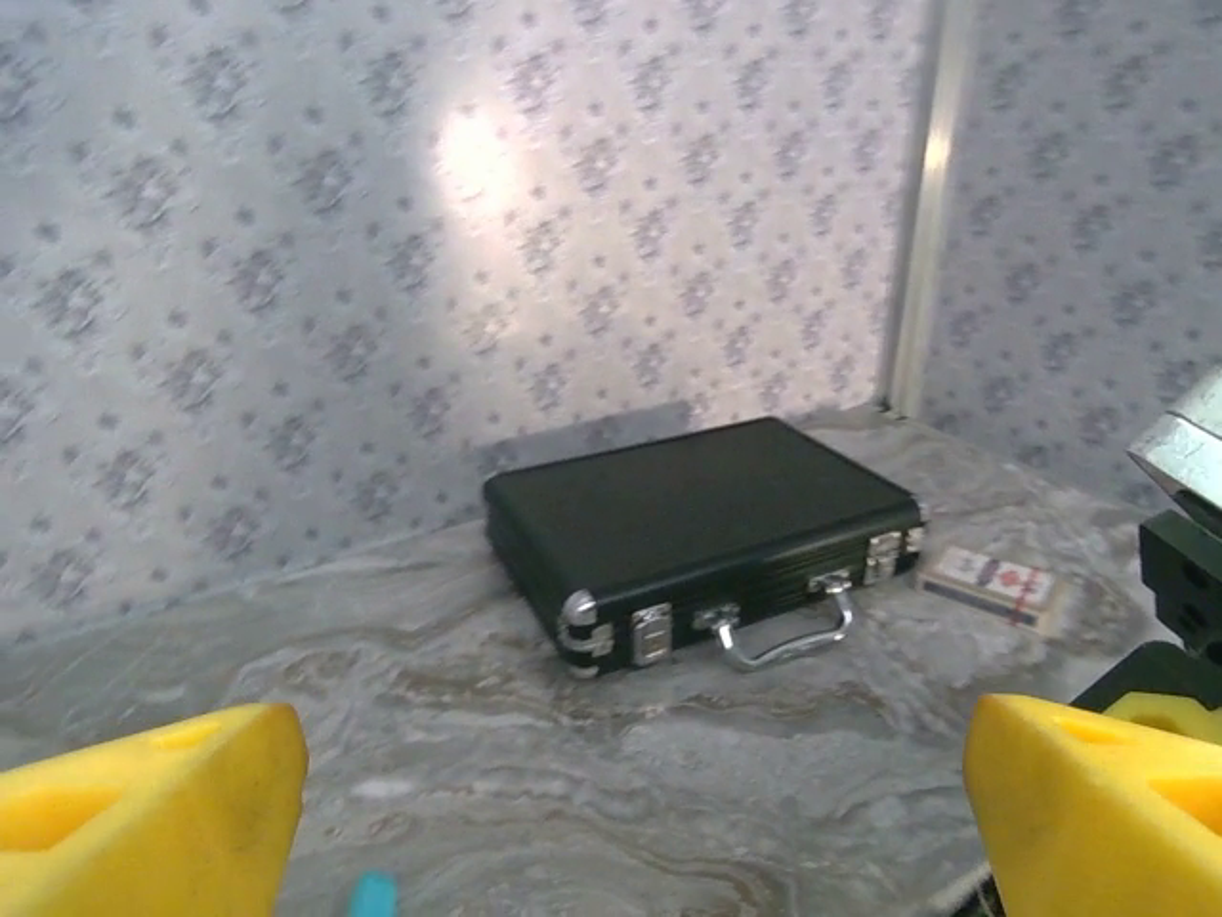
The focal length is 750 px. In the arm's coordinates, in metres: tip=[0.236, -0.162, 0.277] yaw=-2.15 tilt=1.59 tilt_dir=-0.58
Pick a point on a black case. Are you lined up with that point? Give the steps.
Black case: at (625, 543)
Going straight down, the gripper lands: below the picture
Offset right in the picture ≈ -0.004 m
Offset up in the picture ≈ 0.376 m
Picture right, in the arm's axes = (cos(yaw), sin(yaw)) = (cos(-2.15), sin(-2.15)) = (-0.547, -0.837)
Picture up, in the arm's axes = (-sin(yaw), cos(yaw)) = (0.837, -0.547)
Move = offset right × picture right + offset up × picture up = -0.004 × (-0.547, -0.837) + 0.376 × (0.837, -0.547) = (0.317, -0.202) m
Target = tip + move = (0.236, -0.162) + (0.317, -0.202) = (0.553, -0.364) m
Length of the move = √(0.317² + (-0.202)²) = 0.376 m
Lined up (within 0.02 m)? 0.376 ≥ 0.02, so no
